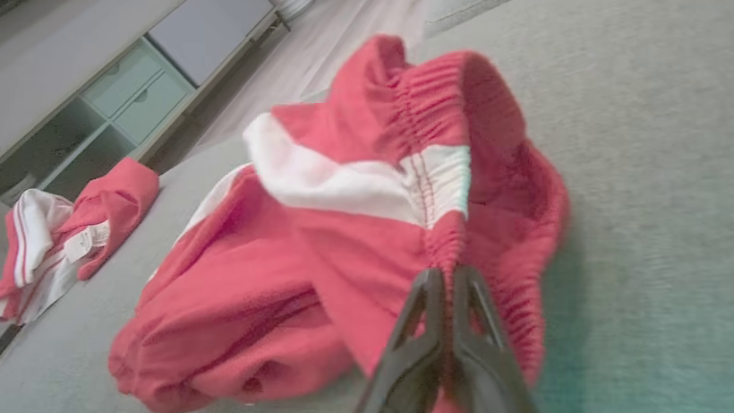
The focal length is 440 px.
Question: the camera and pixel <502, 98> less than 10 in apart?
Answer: yep

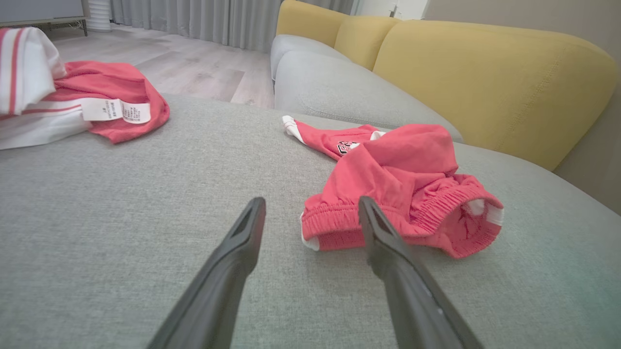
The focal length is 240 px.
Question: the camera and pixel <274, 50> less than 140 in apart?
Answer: yep

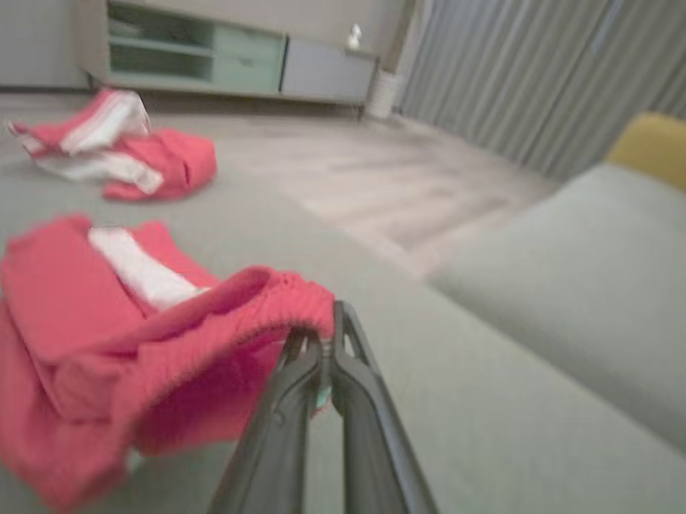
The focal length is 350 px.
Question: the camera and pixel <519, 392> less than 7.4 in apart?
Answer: nope

